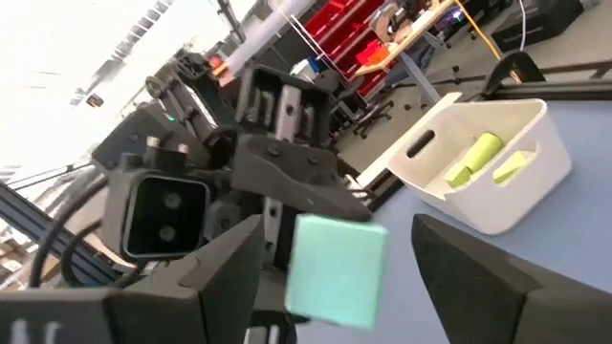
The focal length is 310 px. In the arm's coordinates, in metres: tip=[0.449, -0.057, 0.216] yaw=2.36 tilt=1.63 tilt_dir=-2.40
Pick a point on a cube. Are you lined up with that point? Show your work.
Cube: at (334, 272)
Where the gripper would land if it went straight down: (337, 225)
Offset right in the image ≈ -0.008 m
Offset up in the image ≈ -0.015 m
Image right, in the arm's axes = (cos(yaw), sin(yaw)) = (cos(2.36), sin(2.36)) = (-0.710, 0.704)
Image up, in the arm's axes = (-sin(yaw), cos(yaw)) = (-0.704, -0.710)
Move = offset right × image right + offset up × image up = -0.008 × (-0.710, 0.704) + (-0.015) × (-0.704, -0.710) = (0.016, 0.005) m
New position = tip + move = (0.449, -0.057) + (0.016, 0.005) = (0.465, -0.052) m
Distance to move = √(0.016² + 0.005²) = 0.017 m
Lined up (within 0.02 m)? 0.017 < 0.02, so yes
